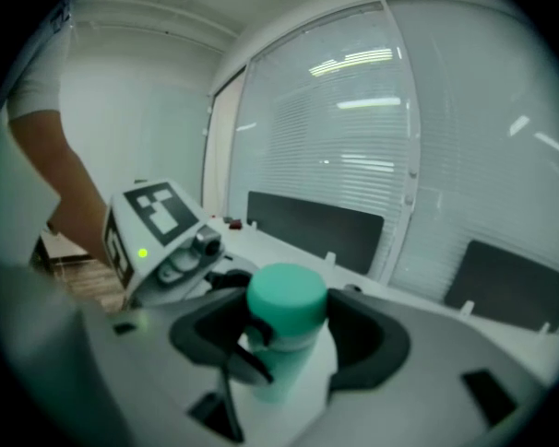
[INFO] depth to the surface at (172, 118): 1.298 metres
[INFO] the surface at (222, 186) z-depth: 2.263 metres
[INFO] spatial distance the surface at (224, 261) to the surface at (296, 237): 0.541 metres
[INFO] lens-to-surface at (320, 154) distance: 0.579 metres
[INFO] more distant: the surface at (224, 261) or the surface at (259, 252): the surface at (259, 252)
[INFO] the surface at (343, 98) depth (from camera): 0.459 metres
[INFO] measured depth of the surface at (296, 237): 0.669 metres
